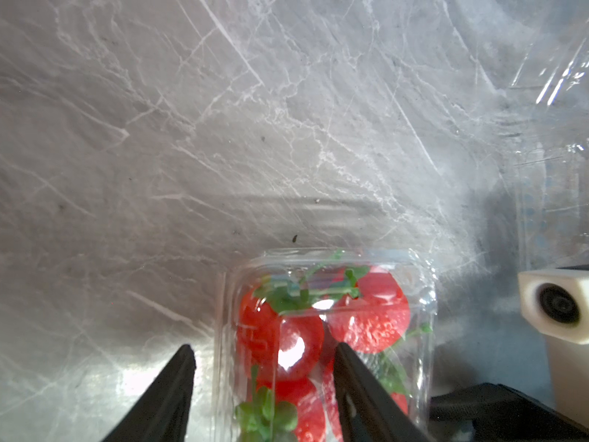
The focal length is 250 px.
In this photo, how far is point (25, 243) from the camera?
89 millimetres

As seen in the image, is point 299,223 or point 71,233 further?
point 299,223

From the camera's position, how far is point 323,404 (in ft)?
0.317

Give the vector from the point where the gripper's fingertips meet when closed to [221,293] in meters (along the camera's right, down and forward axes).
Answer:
(-0.026, -0.015, 0.026)

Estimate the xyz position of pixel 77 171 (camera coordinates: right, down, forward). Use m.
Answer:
(-0.093, -0.020, 0.095)

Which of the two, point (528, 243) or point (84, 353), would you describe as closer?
point (84, 353)

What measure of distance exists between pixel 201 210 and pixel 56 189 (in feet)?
0.195

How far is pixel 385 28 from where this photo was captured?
0.156 metres

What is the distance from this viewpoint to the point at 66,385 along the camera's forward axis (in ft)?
0.317

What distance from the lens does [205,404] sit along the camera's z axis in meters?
0.121

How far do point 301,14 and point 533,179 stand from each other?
0.699 feet

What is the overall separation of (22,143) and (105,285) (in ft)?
0.208

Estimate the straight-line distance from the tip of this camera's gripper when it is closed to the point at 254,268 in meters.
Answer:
0.043

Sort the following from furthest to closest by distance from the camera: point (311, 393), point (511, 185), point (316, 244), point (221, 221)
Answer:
point (511, 185), point (316, 244), point (221, 221), point (311, 393)

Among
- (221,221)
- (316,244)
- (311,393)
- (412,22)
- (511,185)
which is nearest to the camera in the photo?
(311,393)

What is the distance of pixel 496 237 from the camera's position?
202 millimetres

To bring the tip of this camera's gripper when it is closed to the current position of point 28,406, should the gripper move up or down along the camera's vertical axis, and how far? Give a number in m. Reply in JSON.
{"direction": "down", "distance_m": 0.023}

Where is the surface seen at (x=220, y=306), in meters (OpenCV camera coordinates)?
(-0.038, 0.040, 0.122)

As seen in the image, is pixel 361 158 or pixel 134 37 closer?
pixel 134 37

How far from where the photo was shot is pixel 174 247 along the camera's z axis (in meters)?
0.112

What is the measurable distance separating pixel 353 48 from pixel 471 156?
11.0 cm

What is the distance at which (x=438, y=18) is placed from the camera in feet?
0.564

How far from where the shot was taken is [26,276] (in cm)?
8.9

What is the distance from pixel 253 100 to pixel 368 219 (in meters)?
0.092

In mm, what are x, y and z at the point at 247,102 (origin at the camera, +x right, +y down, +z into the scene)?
(-24, -56, 124)

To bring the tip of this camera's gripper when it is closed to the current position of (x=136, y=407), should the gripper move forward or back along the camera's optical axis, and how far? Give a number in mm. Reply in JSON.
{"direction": "back", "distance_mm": 36}

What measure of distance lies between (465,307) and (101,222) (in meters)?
0.232
